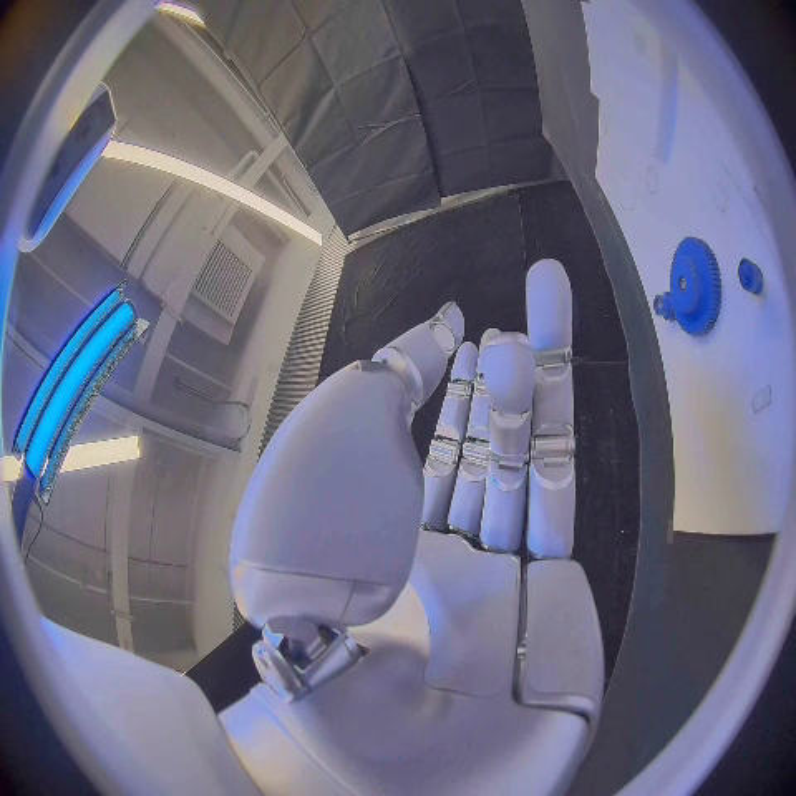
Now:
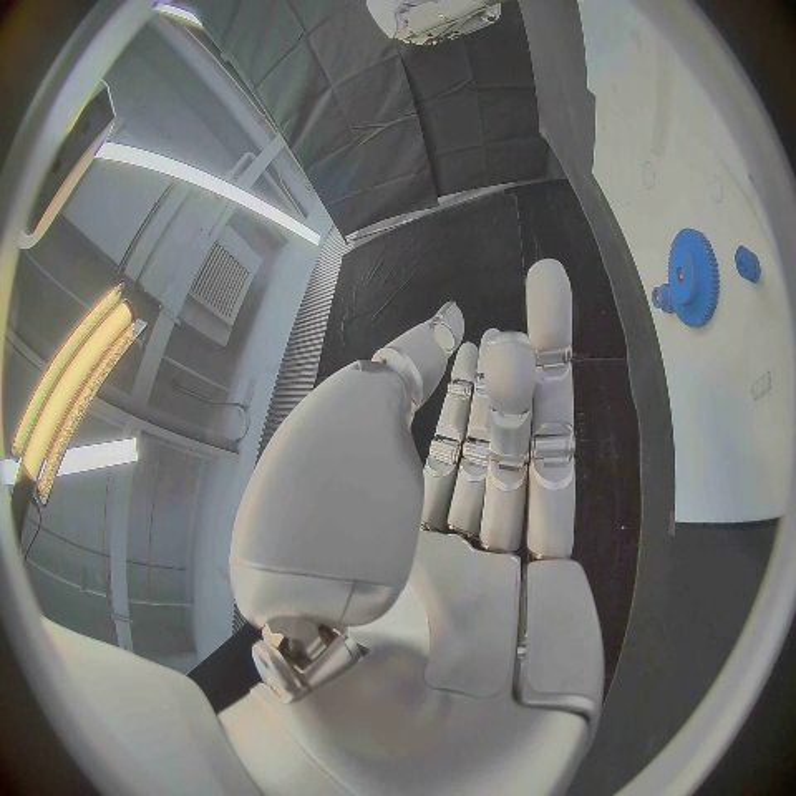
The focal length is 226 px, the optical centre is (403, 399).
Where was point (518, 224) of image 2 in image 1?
[520, 226]
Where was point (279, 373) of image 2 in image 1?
[281, 372]
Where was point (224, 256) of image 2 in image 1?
[227, 254]
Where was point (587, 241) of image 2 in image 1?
[590, 243]
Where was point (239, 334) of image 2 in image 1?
[241, 333]
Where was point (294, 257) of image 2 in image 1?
[296, 257]
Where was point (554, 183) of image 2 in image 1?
[557, 184]
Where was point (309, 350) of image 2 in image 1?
[310, 350]
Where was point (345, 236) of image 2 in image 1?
[348, 236]
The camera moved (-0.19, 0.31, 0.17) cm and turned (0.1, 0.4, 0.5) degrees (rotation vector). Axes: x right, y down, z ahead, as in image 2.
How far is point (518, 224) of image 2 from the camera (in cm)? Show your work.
In image 1: (520, 226)
Lens distortion: too large to triangulate
Depth ≈ 72.0 cm
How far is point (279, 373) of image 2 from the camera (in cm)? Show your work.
In image 1: (281, 372)
Lens distortion: too large to triangulate
Depth ≈ 118.4 cm
